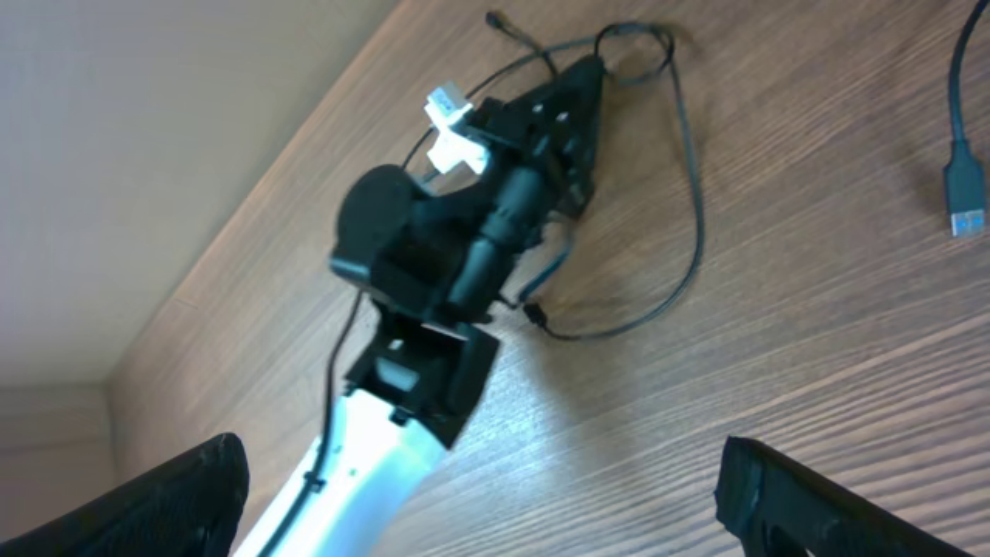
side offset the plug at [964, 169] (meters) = right by 0.238
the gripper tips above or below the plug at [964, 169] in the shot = below
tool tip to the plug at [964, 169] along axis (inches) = 7.1
